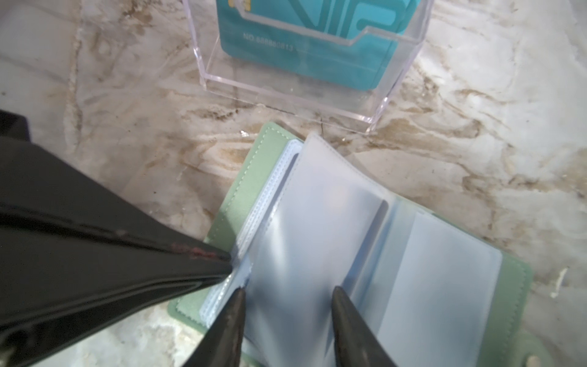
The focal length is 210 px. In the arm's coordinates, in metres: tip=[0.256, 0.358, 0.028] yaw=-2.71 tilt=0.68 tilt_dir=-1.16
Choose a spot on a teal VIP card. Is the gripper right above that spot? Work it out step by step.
Teal VIP card: at (351, 66)
Spot straight below the gripper: (286, 298)
Offset right in the picture ≈ 0.035 m
Offset up in the picture ≈ 0.108 m
Picture right, in the arm's axes = (cos(yaw), sin(yaw)) = (cos(-2.71), sin(-2.71)) = (-0.908, -0.418)
Picture up, in the arm's axes = (-sin(yaw), cos(yaw)) = (0.418, -0.908)
Move = offset right × picture right + offset up × picture up = 0.035 × (-0.908, -0.418) + 0.108 × (0.418, -0.908) = (0.013, -0.113) m
Target = tip + move = (0.256, 0.358) + (0.013, -0.113) = (0.269, 0.245) m
Length of the move = √(0.013² + (-0.113)²) = 0.114 m
Lined up (within 0.02 m)? 0.114 ≥ 0.02, so no
